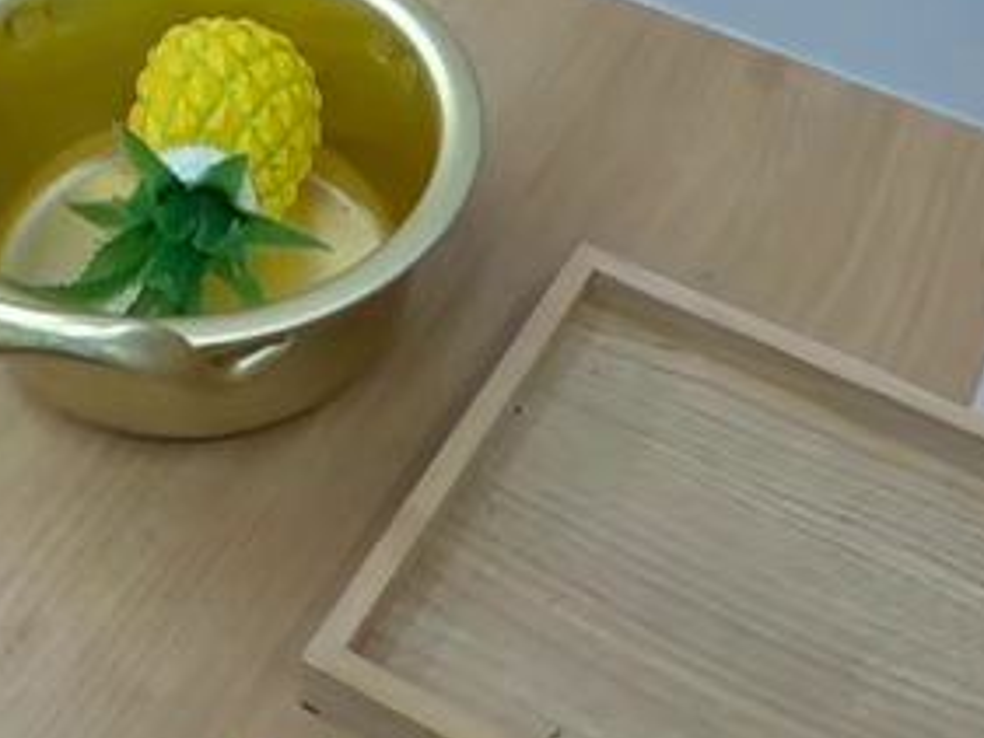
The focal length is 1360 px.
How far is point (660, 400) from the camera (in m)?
0.393
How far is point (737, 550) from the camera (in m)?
0.365
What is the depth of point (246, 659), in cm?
35.1
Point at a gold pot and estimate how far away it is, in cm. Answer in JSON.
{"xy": [22, 64], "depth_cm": 40.7}
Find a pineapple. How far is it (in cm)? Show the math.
Location: (225, 82)
Endpoints: (151, 52), (317, 150)
Apparent size = √((317 − 151)² + (150 − 52)²) = 193 px
Real size ≈ 5.6 cm
Depth = focal length × real size ÷ apparent size = 1360 × 5.6 ÷ 193 = 39.5 cm
